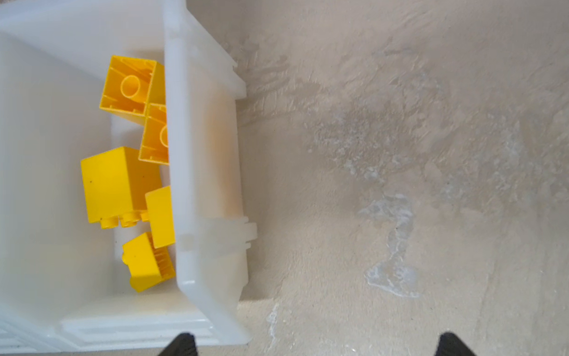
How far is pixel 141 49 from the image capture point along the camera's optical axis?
212 millimetres

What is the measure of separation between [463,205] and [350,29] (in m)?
0.13

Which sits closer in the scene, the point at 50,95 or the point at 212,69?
the point at 212,69

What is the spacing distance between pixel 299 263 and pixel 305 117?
0.295 ft

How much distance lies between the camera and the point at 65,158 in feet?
0.68

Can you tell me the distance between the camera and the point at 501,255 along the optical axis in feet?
0.55

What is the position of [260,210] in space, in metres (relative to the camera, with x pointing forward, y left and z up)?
(0.213, 0.015, -0.020)

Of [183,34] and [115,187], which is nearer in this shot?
[183,34]

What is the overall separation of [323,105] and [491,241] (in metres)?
0.13

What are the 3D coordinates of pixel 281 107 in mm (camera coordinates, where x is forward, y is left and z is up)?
(216, 1, 45)

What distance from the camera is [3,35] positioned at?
0.602ft

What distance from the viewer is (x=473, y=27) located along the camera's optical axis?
0.18 m

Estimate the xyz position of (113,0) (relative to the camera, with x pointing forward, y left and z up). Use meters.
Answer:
(0.167, 0.085, 0.084)

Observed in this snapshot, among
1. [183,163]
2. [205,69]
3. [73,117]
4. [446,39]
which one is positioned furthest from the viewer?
[73,117]

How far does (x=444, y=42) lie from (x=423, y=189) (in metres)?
0.09

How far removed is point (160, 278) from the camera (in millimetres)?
214

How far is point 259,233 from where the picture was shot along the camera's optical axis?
21.2 centimetres

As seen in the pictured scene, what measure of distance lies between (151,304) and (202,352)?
0.05m

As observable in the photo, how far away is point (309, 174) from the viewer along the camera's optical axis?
206 mm

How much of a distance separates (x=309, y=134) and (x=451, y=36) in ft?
0.35

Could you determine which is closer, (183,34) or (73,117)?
(183,34)

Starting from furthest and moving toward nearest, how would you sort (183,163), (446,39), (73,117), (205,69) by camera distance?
(73,117)
(446,39)
(205,69)
(183,163)

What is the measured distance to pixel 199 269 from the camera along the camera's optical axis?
0.450 ft
